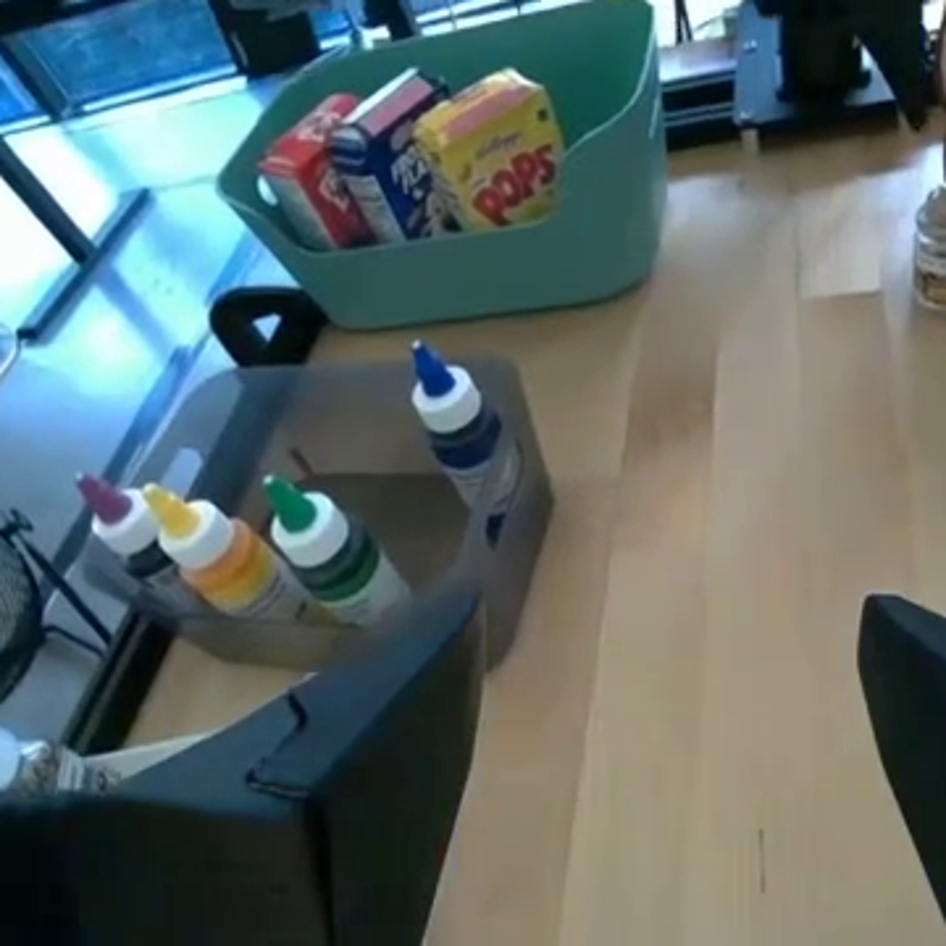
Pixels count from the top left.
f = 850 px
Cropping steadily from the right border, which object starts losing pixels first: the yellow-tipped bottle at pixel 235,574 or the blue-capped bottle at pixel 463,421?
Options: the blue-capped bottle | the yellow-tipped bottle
the blue-capped bottle

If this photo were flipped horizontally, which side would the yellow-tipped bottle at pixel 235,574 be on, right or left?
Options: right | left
right

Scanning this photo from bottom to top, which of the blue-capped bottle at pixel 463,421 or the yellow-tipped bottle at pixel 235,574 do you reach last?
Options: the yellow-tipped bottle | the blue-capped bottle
the blue-capped bottle

